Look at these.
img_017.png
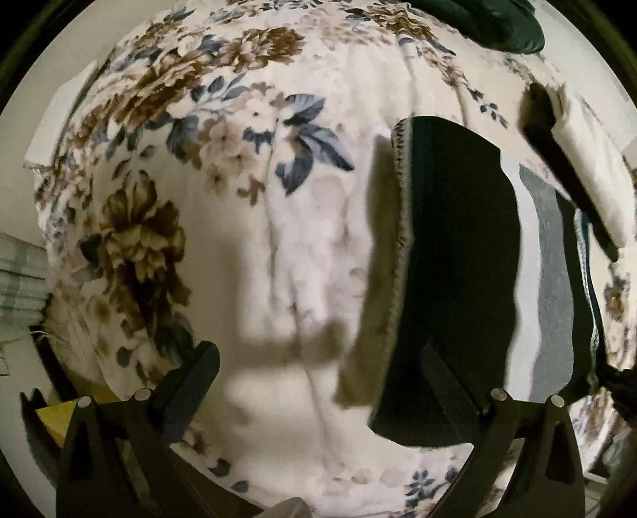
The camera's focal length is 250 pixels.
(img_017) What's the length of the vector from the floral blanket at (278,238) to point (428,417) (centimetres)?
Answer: around 15.3 cm
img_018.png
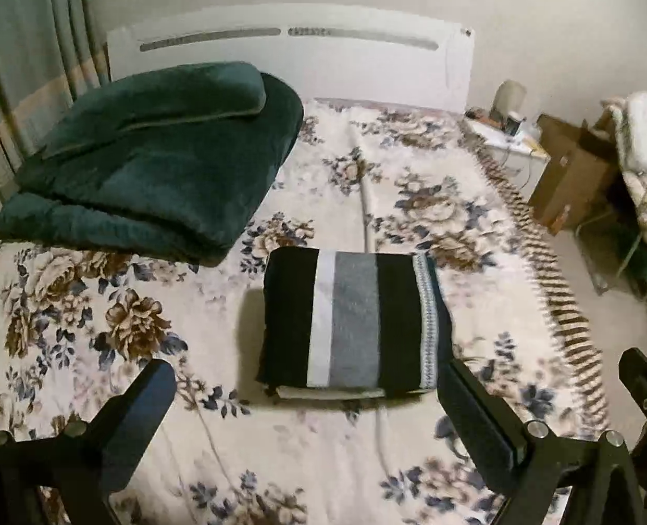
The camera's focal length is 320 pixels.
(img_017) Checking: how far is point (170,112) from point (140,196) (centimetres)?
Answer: around 9.9 cm
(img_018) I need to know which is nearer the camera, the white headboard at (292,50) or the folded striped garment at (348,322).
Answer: the folded striped garment
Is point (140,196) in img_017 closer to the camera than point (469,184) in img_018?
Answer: yes
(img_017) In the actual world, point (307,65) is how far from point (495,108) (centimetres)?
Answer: around 26.5 cm
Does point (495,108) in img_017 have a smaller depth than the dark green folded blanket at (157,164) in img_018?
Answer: yes
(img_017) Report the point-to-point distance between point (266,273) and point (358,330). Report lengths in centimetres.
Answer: around 7.8 cm
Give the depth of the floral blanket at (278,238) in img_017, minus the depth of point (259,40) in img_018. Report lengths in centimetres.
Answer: -94.2 cm
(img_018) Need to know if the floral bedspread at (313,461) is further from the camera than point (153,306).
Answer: no
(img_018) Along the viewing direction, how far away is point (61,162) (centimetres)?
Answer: around 61.0 cm
